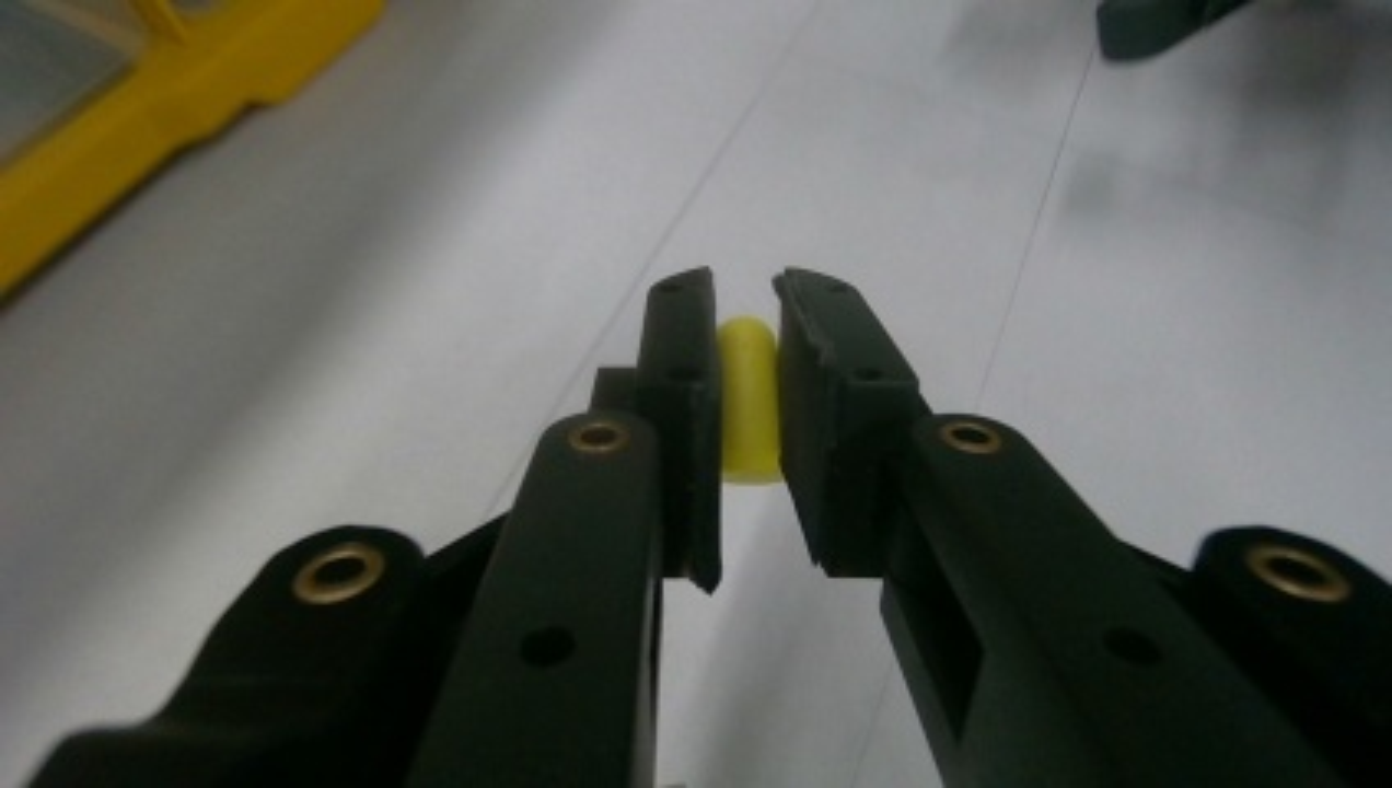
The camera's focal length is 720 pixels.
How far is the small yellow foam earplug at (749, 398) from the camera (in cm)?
11.0
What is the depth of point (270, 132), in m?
0.214
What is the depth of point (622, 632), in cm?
5.5
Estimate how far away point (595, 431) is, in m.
0.082
